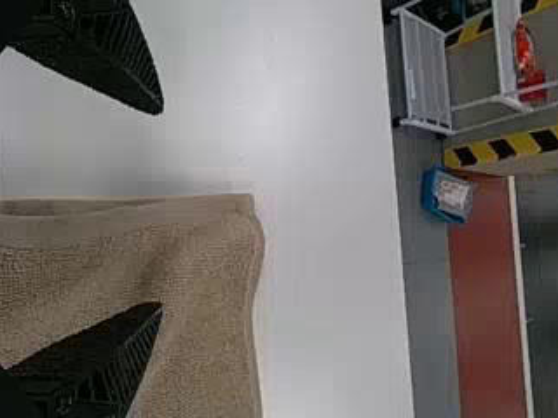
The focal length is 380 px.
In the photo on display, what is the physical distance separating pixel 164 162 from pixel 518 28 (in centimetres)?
173.9

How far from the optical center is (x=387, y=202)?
1.211 feet

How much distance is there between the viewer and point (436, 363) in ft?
5.758

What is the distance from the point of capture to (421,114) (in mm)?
1715

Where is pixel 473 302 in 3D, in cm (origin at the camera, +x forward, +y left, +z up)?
(201.6, -108.7, -52.3)

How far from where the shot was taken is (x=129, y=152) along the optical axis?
0.232 m

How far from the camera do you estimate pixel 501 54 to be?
4.529 feet

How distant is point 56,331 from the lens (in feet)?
0.646

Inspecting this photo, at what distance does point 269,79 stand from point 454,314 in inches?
76.77

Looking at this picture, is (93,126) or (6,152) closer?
(6,152)

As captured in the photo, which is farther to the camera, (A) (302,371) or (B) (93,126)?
(A) (302,371)

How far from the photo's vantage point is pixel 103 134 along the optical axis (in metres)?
0.224

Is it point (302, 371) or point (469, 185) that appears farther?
point (469, 185)

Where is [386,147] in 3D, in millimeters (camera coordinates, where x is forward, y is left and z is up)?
(375, -109, 63)

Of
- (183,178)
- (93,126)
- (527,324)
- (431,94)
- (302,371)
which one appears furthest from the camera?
(527,324)

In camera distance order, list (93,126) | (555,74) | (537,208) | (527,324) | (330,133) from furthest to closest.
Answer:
(537,208), (527,324), (555,74), (330,133), (93,126)

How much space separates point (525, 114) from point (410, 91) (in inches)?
20.36

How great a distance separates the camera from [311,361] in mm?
299

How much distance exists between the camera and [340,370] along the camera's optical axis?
1.038 feet

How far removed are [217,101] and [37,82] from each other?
10.3 cm

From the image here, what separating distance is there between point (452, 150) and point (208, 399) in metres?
1.954

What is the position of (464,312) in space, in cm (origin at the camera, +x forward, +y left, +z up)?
(195.5, -100.5, -56.2)

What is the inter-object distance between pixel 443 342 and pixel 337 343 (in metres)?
1.764
